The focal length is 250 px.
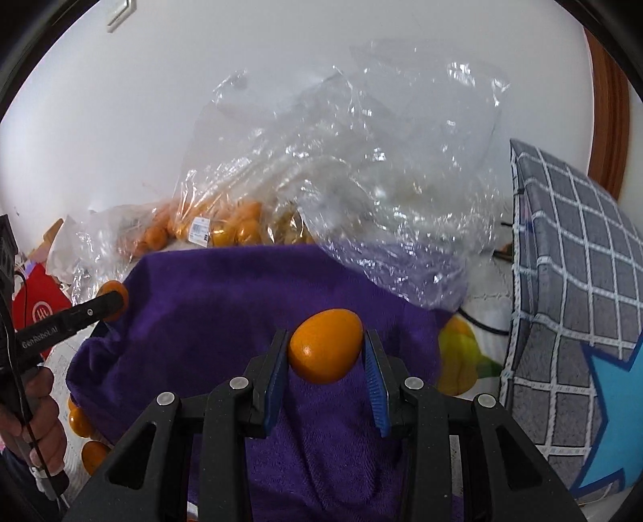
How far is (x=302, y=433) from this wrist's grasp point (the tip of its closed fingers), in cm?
6.4

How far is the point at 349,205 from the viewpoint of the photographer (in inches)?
8.36

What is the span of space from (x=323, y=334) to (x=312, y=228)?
143 mm

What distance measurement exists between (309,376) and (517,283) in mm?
162

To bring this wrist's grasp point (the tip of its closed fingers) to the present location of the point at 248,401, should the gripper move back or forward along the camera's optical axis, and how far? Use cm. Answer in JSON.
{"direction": "back", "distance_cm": 5.8}

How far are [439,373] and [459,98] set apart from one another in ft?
0.53

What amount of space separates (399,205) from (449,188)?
47mm

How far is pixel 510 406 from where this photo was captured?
9.9cm

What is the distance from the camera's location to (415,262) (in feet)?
0.54

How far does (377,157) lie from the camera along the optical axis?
0.641 feet

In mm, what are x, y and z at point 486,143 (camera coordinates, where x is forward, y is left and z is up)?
(118, -102, 84)

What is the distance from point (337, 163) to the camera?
221 mm

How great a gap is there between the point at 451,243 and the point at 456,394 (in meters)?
0.10

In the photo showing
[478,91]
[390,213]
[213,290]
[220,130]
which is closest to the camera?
[478,91]

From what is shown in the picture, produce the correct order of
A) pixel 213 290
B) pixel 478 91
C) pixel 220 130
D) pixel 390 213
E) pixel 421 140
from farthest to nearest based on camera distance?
1. pixel 220 130
2. pixel 213 290
3. pixel 390 213
4. pixel 421 140
5. pixel 478 91

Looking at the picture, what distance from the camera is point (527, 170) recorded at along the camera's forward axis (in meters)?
0.16

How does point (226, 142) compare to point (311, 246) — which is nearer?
point (311, 246)

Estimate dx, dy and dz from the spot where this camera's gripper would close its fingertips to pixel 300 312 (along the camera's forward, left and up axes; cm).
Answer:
(7.2, 2.2, 0.5)

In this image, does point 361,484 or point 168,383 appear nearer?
point 361,484

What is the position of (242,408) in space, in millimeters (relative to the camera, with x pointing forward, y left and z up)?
(67, 27, -43)

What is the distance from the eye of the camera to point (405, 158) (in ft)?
0.58

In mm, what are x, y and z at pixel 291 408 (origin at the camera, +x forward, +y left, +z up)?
(142, 23, -87)

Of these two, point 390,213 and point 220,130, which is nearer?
point 390,213

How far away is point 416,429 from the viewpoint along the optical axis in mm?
55

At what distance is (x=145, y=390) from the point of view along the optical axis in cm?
16.3

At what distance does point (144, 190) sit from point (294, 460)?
1.841 ft

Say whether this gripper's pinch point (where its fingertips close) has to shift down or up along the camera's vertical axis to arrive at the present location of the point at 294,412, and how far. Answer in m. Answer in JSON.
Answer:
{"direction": "down", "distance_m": 0.053}
